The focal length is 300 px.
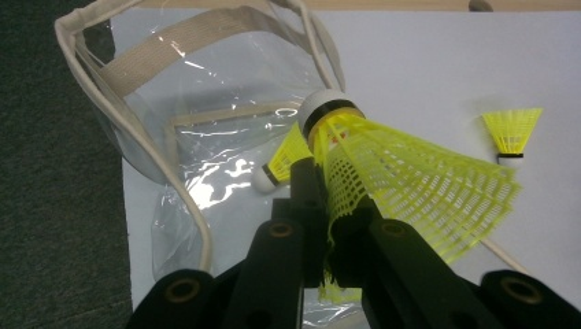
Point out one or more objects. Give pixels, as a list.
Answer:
- yellow shuttlecock (403, 178)

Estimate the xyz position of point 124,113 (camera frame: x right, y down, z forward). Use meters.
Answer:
(-0.126, -0.039, 0.225)

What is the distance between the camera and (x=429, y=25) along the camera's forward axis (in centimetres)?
42.8

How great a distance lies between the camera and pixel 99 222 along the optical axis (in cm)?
90.9

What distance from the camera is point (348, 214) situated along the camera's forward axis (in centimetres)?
8.2

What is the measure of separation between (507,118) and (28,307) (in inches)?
47.32

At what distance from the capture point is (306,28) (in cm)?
16.4

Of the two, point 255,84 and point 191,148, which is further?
point 255,84

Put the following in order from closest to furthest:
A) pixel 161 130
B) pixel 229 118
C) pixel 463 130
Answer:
pixel 161 130, pixel 229 118, pixel 463 130

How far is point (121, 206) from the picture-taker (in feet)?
3.053

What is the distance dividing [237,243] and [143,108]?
0.562 feet

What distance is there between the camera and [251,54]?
13.84 inches

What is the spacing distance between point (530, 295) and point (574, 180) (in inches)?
20.39

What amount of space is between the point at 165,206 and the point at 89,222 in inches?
31.25

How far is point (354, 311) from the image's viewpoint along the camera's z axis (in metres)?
0.300

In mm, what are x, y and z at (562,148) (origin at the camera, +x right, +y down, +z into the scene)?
(401, -22, 432)

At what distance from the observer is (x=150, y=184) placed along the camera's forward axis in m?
0.298

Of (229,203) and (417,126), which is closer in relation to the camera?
(229,203)
